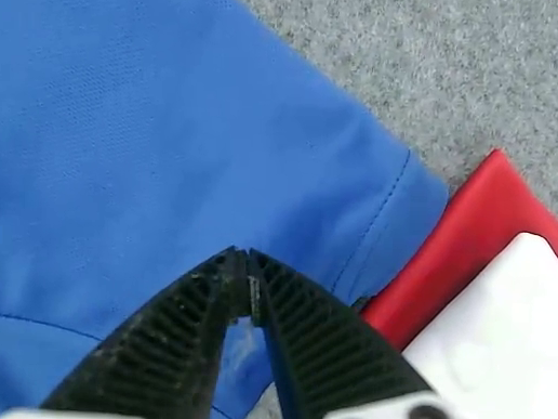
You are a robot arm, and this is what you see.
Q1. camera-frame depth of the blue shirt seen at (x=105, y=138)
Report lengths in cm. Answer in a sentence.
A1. The camera is 18.5 centimeters from the blue shirt seen at (x=105, y=138).

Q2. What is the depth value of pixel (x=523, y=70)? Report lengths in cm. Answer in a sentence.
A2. Pixel (x=523, y=70) sits about 23.2 centimeters away.

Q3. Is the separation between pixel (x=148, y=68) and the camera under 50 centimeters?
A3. Yep

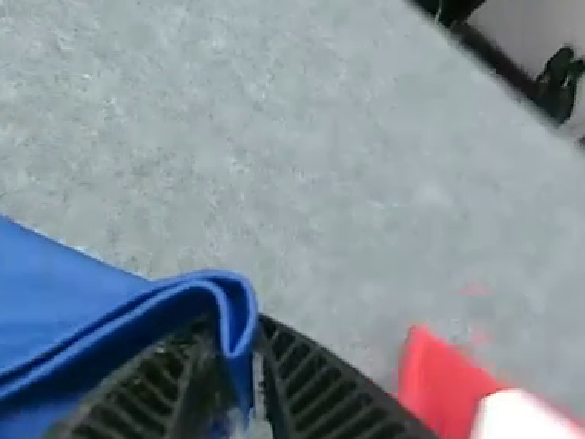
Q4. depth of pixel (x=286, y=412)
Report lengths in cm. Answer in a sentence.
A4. The camera is 10.8 centimeters from pixel (x=286, y=412).

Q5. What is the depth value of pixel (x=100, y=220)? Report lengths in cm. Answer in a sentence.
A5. Pixel (x=100, y=220) sits about 23.3 centimeters away.

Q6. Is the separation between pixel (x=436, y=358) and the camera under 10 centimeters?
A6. Nope

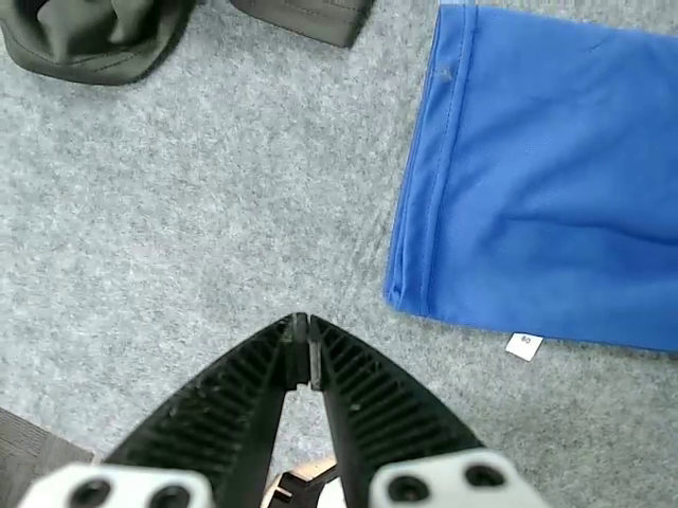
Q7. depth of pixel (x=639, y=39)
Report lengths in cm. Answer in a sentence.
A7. The camera is 23.2 centimeters from pixel (x=639, y=39).

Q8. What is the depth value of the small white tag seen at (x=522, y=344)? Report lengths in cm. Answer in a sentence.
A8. The small white tag seen at (x=522, y=344) sits about 25.3 centimeters away.

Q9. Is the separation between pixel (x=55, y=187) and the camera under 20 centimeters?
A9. Nope

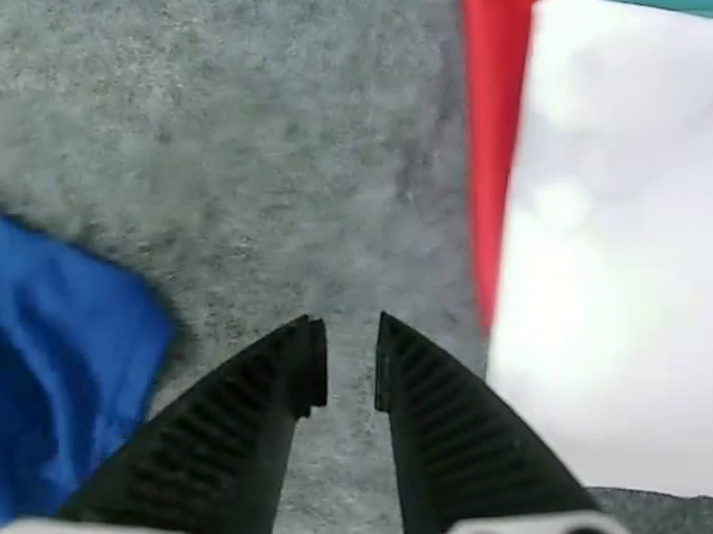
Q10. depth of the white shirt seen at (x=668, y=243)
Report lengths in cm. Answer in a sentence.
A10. The camera is 18.3 centimeters from the white shirt seen at (x=668, y=243).

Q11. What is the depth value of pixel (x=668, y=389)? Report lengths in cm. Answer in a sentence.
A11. Pixel (x=668, y=389) sits about 18.8 centimeters away.

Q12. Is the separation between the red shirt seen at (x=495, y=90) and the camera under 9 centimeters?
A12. Nope

